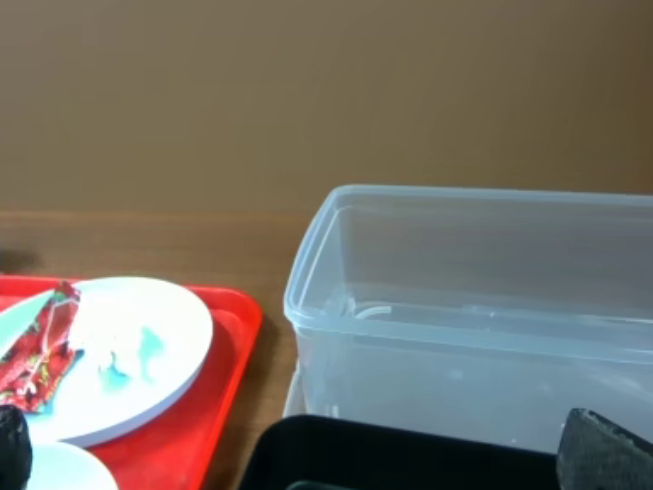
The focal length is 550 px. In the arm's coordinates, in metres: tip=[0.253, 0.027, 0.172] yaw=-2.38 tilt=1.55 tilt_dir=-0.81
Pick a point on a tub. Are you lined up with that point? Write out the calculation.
Tub: at (555, 301)
Spot straight below the gripper: below the image
Error right in the image ≈ 0.195 m
Error up in the image ≈ 0.290 m
Image right, in the arm's axes = (cos(yaw), sin(yaw)) = (cos(-2.38), sin(-2.38)) = (-0.724, -0.690)
Image up, in the arm's axes = (-sin(yaw), cos(yaw)) = (0.690, -0.724)
Move = error right * image right + error up * image up = 0.195 * (-0.724, -0.690) + 0.290 * (0.690, -0.724) = (0.059, -0.345) m
Goal = tip + move = (0.253, 0.027) + (0.059, -0.345) = (0.312, -0.318) m
Distance to move = sqrt(0.059^2 + (-0.345)^2) = 0.350 m
Lined up (within 0.02 m)? 0.350 >= 0.02, so no
